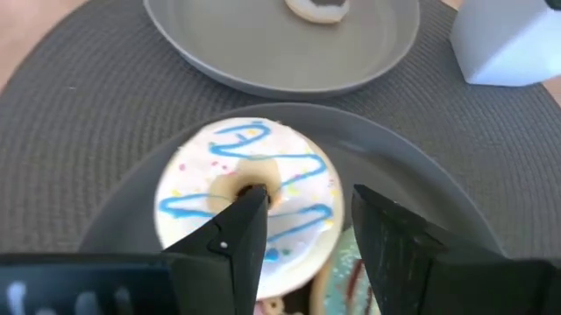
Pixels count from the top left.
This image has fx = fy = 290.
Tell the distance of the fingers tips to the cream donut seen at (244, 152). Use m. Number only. 0.037
